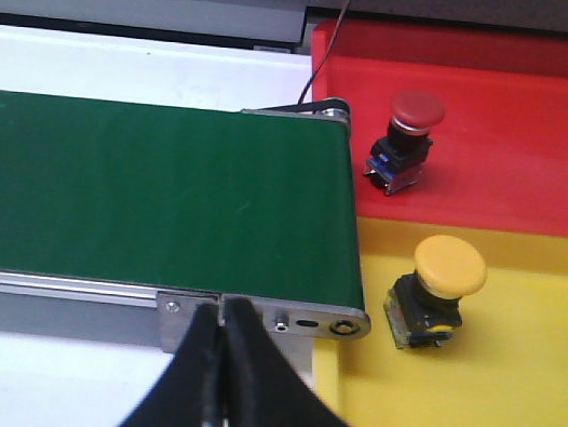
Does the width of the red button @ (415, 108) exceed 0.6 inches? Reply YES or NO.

YES

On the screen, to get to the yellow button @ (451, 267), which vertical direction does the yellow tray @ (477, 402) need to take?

up

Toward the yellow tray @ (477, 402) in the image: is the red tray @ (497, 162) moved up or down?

down

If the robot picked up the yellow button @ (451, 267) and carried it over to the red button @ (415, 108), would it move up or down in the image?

up

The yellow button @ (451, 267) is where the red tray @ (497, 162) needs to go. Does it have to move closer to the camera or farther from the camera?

closer

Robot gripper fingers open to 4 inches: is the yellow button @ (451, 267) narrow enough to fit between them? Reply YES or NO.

YES

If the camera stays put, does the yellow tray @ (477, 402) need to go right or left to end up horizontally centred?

left

